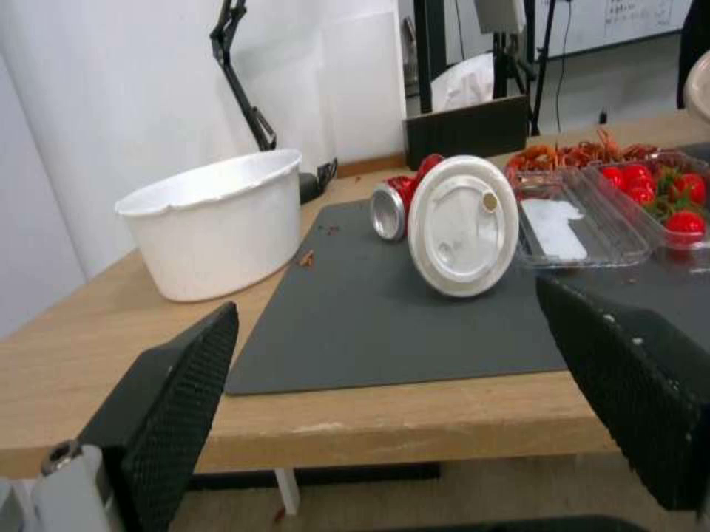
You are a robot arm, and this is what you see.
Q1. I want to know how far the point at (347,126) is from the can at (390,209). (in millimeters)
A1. roughly 392 mm

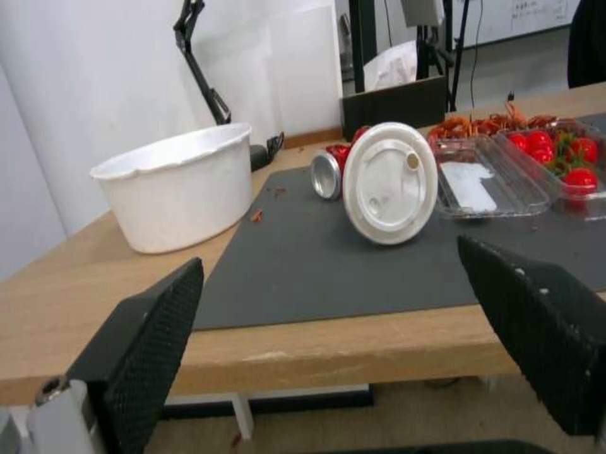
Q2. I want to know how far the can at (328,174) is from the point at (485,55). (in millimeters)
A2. roughly 2707 mm

